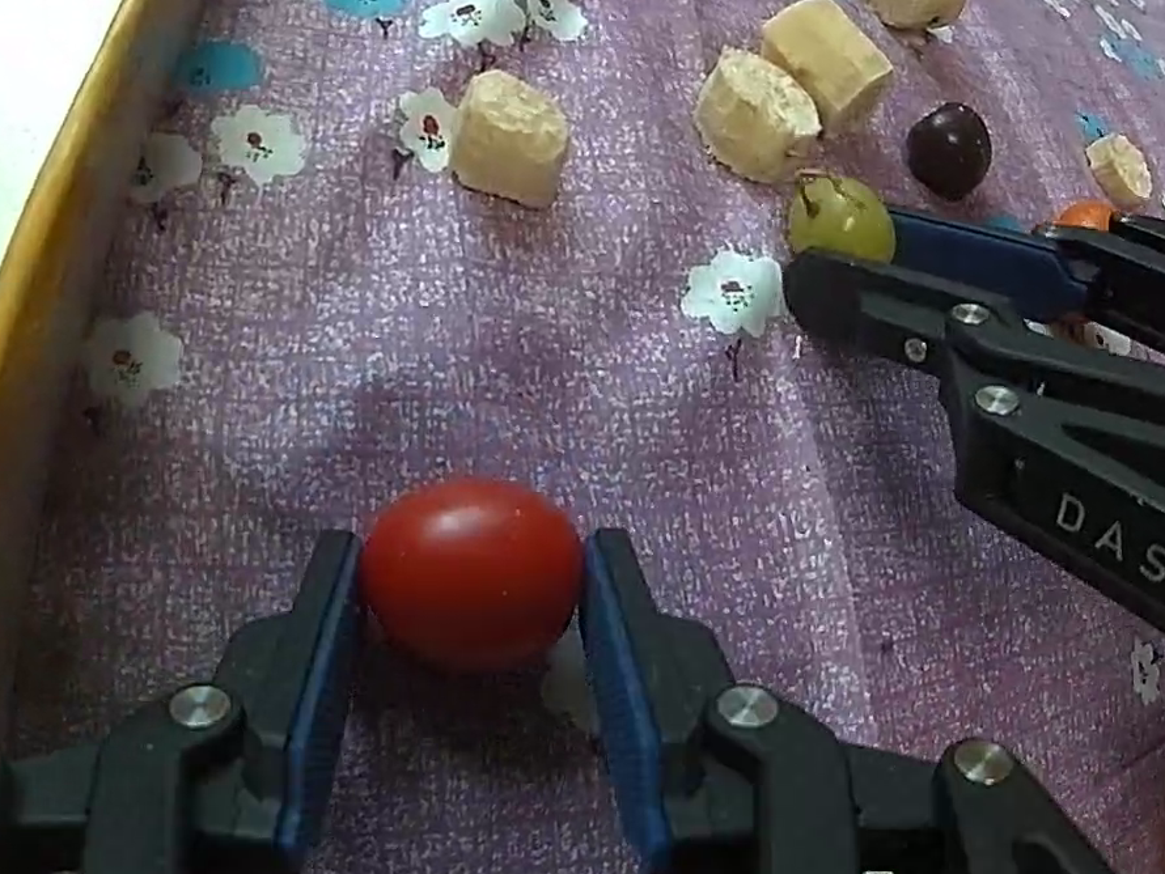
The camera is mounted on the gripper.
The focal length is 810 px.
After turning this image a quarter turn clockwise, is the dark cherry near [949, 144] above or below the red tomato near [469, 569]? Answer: Below
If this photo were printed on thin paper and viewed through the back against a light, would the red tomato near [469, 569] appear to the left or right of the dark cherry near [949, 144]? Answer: Right
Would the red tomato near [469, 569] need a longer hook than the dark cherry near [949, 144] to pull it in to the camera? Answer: No
